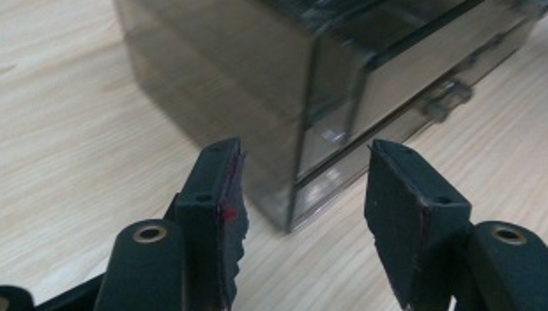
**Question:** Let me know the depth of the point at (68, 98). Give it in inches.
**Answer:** 8.7

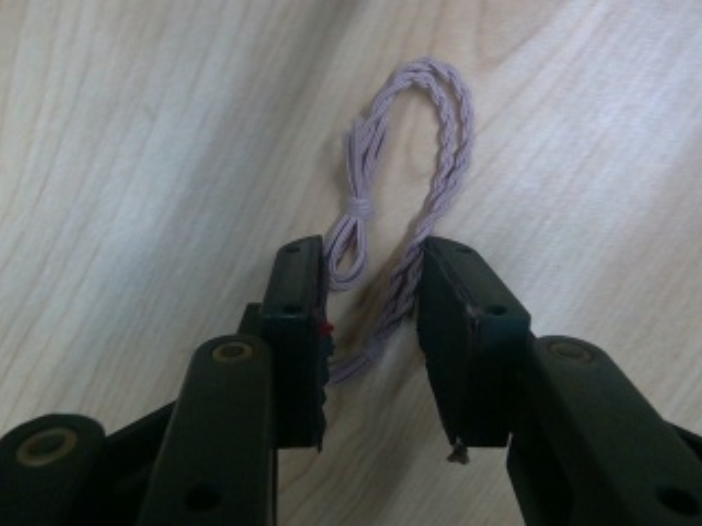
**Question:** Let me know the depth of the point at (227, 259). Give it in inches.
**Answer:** 4.3

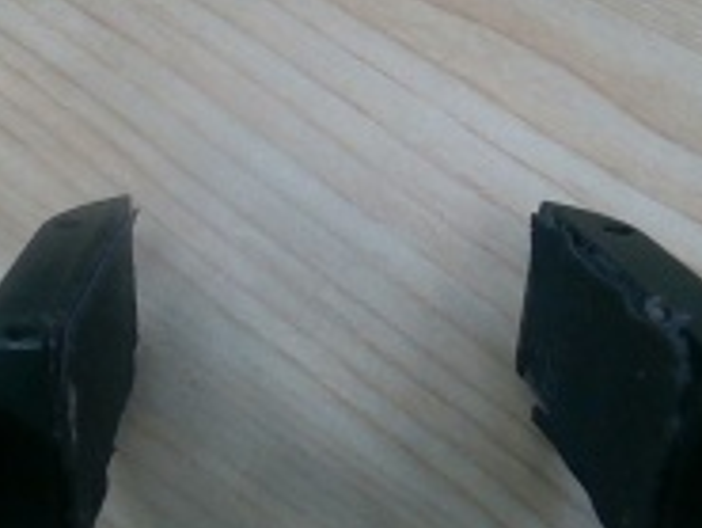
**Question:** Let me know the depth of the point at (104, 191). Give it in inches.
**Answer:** 4.6

